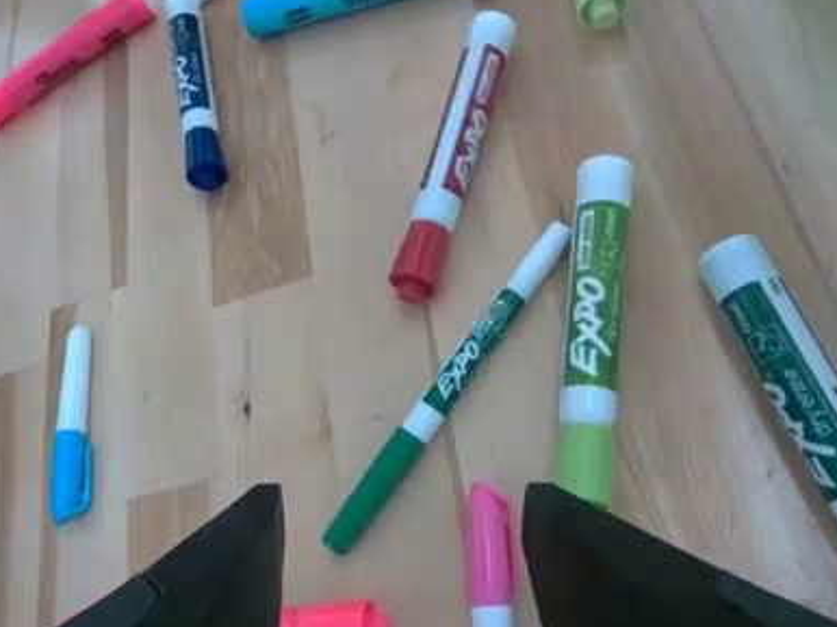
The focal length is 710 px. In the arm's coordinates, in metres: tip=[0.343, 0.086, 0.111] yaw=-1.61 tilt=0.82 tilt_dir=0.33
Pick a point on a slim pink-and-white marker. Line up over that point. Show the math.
Slim pink-and-white marker: at (491, 623)
Spot straight below the gripper: (511, 587)
Gap right in the picture ≈ -0.007 m
Gap up in the picture ≈ -0.009 m
Picture right, in the arm's axes = (cos(yaw), sin(yaw)) = (cos(-1.61), sin(-1.61)) = (-0.039, -0.999)
Picture up, in the arm's axes = (-sin(yaw), cos(yaw)) = (0.999, -0.039)
Move = gap right × picture right + gap up × picture up = -0.007 × (-0.039, -0.999) + (-0.009) × (0.999, -0.039) = (-0.009, 0.007) m
New position = tip + move = (0.343, 0.086) + (-0.009, 0.007) = (0.334, 0.093) m
Distance to move = √((-0.009)² + 0.007²) = 0.011 m
Lined up before the move (within 0.02 m)? 0.011 < 0.02, so yes
